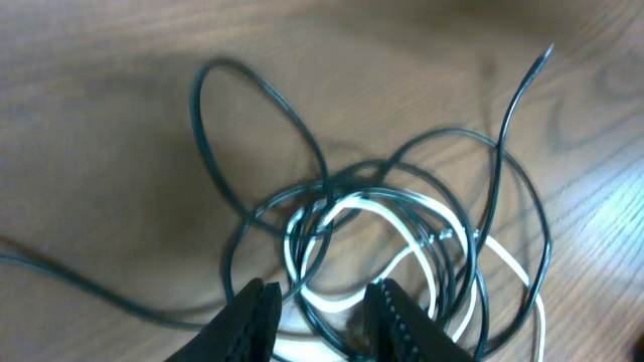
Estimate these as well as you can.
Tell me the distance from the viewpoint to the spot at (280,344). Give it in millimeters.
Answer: ~201 millimeters
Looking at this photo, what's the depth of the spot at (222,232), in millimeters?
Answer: ~211 millimeters
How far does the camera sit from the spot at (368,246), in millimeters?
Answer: ~230 millimeters
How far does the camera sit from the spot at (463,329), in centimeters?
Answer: ~23.1 centimeters
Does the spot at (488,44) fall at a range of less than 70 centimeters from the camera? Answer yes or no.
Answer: yes
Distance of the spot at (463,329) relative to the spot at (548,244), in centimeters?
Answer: ~10.6 centimeters
